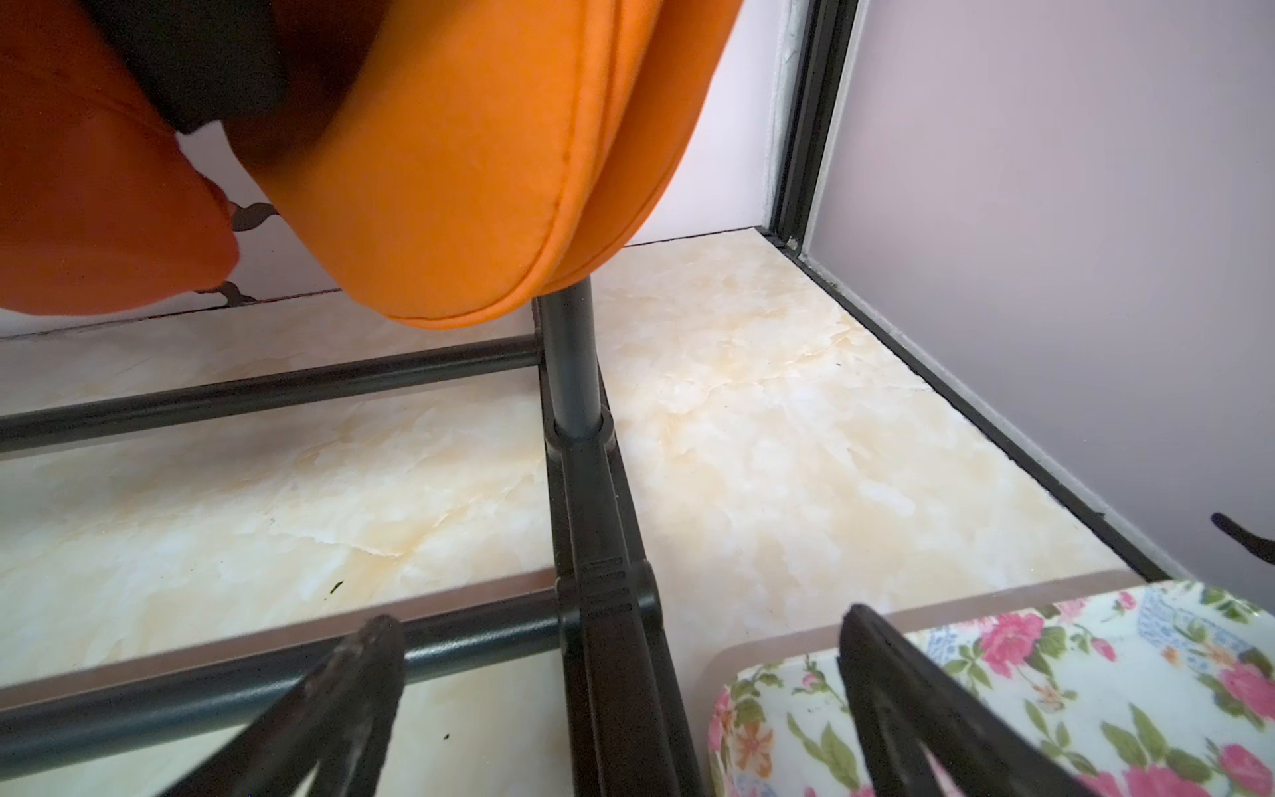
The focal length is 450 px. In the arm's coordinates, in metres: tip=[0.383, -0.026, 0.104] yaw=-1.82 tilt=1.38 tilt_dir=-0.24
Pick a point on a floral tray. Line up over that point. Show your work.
Floral tray: pixel (1131, 682)
Spot straight below the gripper: (649, 746)
Error right in the image ≈ 0.178 m
Error up in the image ≈ 0.027 m
Image right, in the arm's axes = (cos(yaw), sin(yaw)) = (cos(-1.82), sin(-1.82)) = (-0.247, -0.969)
Image up, in the arm's axes = (-sin(yaw), cos(yaw)) = (0.969, -0.247)
Move = error right · image right + error up · image up = 0.178 · (-0.247, -0.969) + 0.027 · (0.969, -0.247) = (-0.018, -0.179) m
New position = tip + move = (0.383, -0.026) + (-0.018, -0.179) = (0.365, -0.205) m
Length of the move = √((-0.018)² + (-0.179)²) = 0.180 m
Already lined up (within 0.02 m)? 0.180 ≥ 0.02, so no
